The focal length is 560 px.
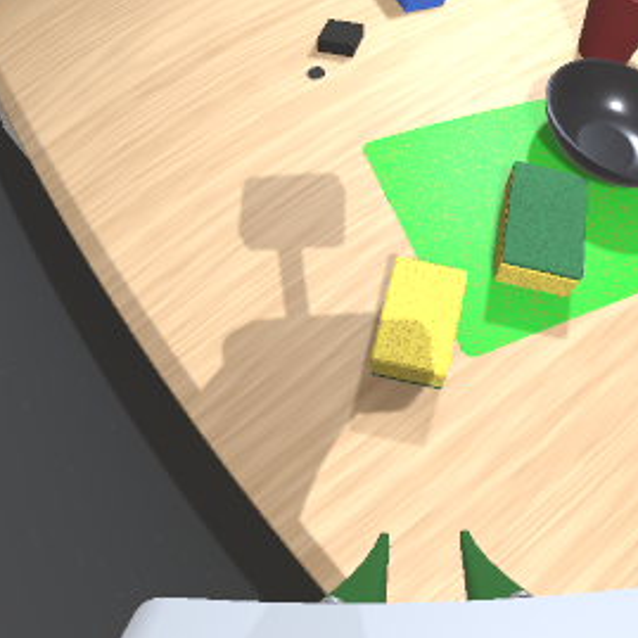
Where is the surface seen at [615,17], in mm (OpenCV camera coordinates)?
(279, -322, 464)

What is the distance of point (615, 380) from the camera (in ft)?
1.34

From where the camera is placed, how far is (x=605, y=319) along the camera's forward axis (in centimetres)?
43.0

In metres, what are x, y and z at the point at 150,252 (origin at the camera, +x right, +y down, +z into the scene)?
(-0.151, -0.062, 0.491)

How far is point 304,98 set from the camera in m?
0.54

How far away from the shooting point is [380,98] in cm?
53.5

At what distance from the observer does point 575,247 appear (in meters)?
0.41

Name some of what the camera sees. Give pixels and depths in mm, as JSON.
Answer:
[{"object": "bowl", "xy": [620, 124], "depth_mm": 501}, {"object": "block", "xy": [340, 39], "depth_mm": 547}, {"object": "cup", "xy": [620, 15], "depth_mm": 457}, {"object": "sponge", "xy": [418, 323], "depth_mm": 400}]

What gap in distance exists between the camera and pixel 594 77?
0.49 metres

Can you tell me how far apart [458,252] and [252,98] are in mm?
267

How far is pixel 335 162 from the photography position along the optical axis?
1.667ft

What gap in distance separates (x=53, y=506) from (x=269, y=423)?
216 mm

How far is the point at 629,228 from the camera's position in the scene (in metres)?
0.46
